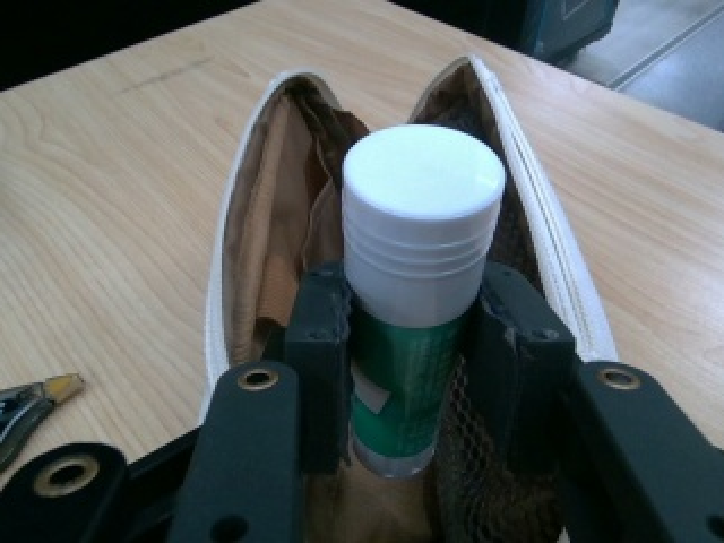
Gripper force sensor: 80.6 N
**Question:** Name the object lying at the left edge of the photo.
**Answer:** A dark-handled tool with a yellowish tip

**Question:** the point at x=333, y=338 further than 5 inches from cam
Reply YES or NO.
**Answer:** NO

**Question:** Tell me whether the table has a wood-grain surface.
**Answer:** Yes, the table has a light wood-grain surface.

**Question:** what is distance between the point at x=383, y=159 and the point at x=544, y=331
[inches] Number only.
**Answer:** 1.4

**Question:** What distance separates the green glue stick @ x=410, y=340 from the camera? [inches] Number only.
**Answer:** 3.4

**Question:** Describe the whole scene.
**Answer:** A dark two-jawed gripper holds a green tube with a white cap upright over an open zippered pouch. The pouch has a brown lining and a mesh pocket, and it sits on a light wooden table. A dark-handled tool lies on the table to the left.

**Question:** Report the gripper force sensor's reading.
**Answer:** 80.6 N

